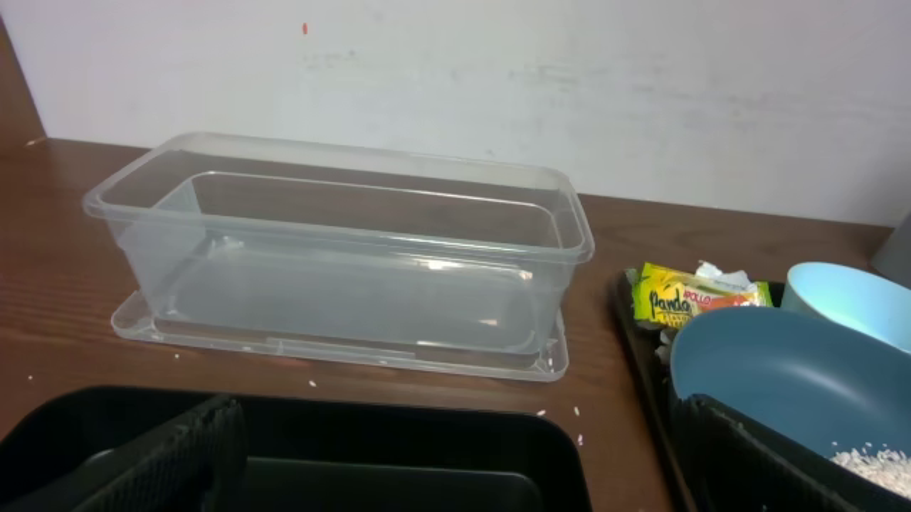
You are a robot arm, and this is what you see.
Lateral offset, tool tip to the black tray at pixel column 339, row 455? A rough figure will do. Left 7 cm
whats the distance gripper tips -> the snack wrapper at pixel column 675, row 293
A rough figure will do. 30 cm
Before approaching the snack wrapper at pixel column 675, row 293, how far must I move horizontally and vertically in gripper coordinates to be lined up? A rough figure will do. Right 17 cm, down 11 cm
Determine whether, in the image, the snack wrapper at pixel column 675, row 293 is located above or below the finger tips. Above
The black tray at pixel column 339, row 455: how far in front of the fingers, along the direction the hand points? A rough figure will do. 11 cm
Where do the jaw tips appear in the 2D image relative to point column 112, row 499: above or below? Above
